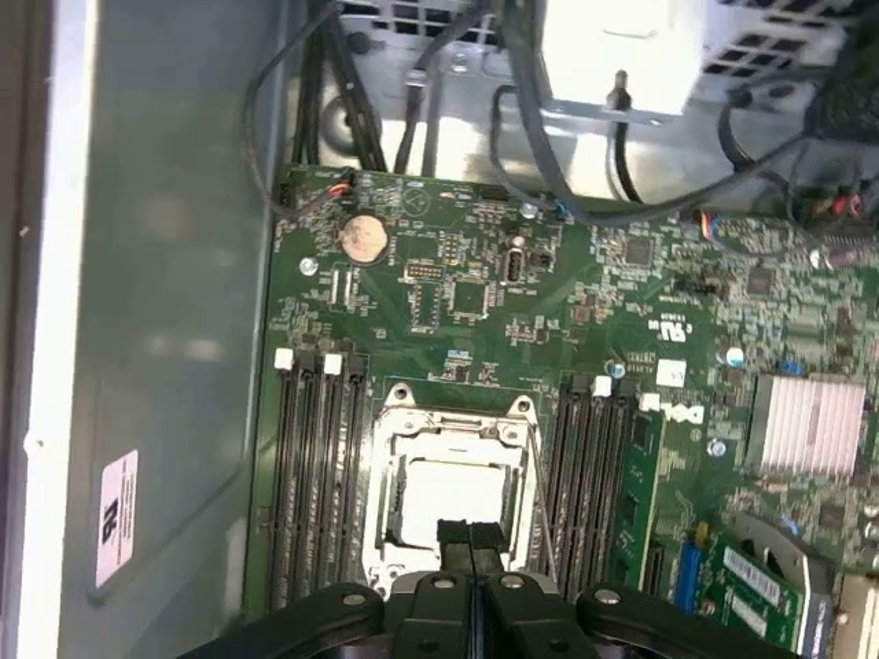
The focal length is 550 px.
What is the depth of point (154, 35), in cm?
12.3
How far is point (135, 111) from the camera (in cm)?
11.9
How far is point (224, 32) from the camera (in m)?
0.168
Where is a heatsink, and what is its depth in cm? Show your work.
Pixel: (806, 419)
Endpoints: (751, 423), (859, 433)
Span in the image = √((859 − 751)² + (433 − 423)²) = 108 px
Physical span ≈ 5.0 cm
Depth = focal length × physical span / span in the image = 550 × 5.0 / 108 = 25.5 cm
